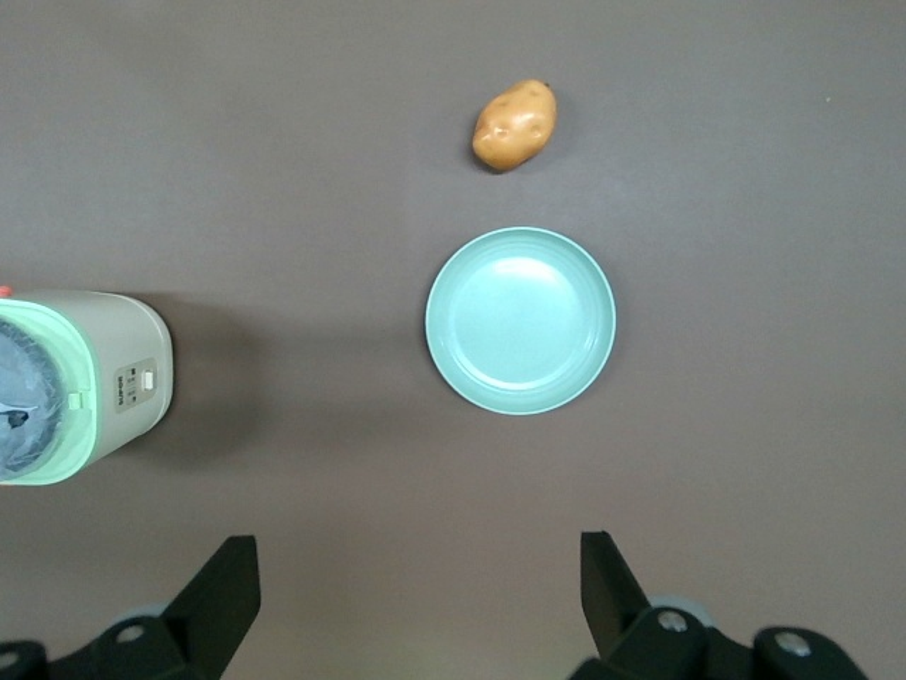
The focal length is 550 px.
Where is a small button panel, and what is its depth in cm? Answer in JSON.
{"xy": [132, 383], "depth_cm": 51.7}
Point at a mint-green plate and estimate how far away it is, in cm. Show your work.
Position in the image: (521, 320)
Opposite edges: (425, 320), (616, 320)
Span in the image = 616 − 425 = 191 px
Actual span ≈ 20.2 cm
Distance = focal length × actual span ÷ span in the image = 550 × 20.2 ÷ 191 = 58.2 cm
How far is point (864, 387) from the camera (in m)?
0.60
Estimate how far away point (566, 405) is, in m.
0.61
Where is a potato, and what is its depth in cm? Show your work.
Position in the image: (515, 125)
Opposite edges: (474, 153), (556, 99)
Span in the image = √((556 − 474)² + (153 − 99)²) = 98 px
Actual span ≈ 9.3 cm
Distance = focal length × actual span ÷ span in the image = 550 × 9.3 ÷ 98 = 52.2 cm
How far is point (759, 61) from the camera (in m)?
0.55
